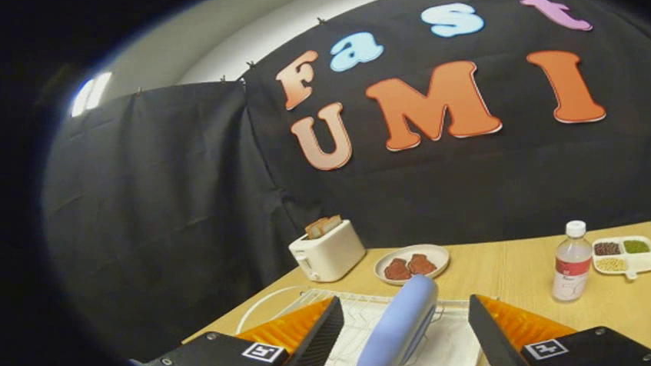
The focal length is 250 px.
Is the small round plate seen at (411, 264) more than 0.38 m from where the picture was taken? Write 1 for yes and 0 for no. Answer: 1
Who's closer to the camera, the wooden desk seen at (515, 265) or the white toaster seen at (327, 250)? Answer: The wooden desk.
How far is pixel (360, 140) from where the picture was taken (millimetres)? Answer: Roughly 716 mm.
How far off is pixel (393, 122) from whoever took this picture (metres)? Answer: Roughly 0.632 m.
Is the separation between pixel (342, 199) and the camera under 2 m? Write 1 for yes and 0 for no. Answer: 1
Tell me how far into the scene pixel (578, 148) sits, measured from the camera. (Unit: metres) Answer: Roughly 0.349 m.
